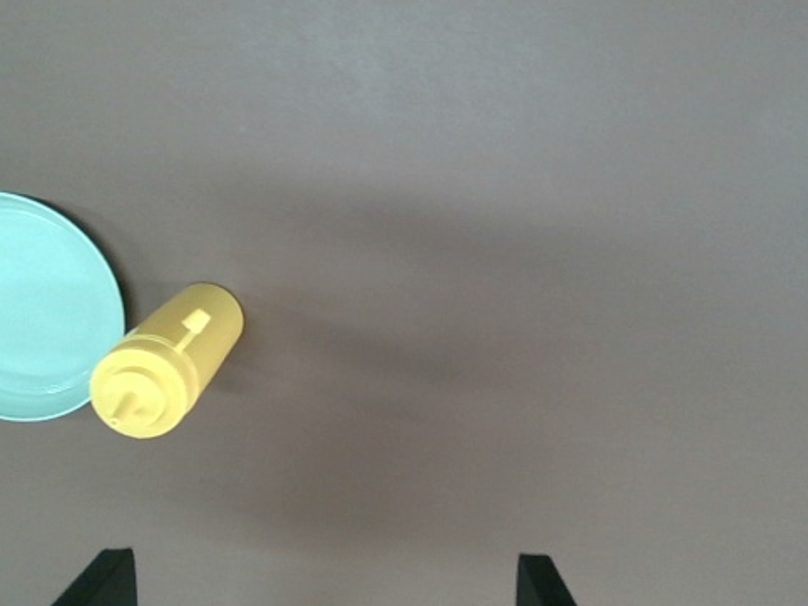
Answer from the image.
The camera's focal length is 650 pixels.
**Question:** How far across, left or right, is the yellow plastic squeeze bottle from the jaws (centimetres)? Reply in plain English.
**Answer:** Seen from the wrist camera, the yellow plastic squeeze bottle is offset from the fingertips by 12.6cm left.

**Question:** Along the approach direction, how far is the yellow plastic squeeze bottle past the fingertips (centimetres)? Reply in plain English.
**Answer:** Ignoring sideways offset, the yellow plastic squeeze bottle is ahead of the fingertips along the gripper's axis by 23.0cm.

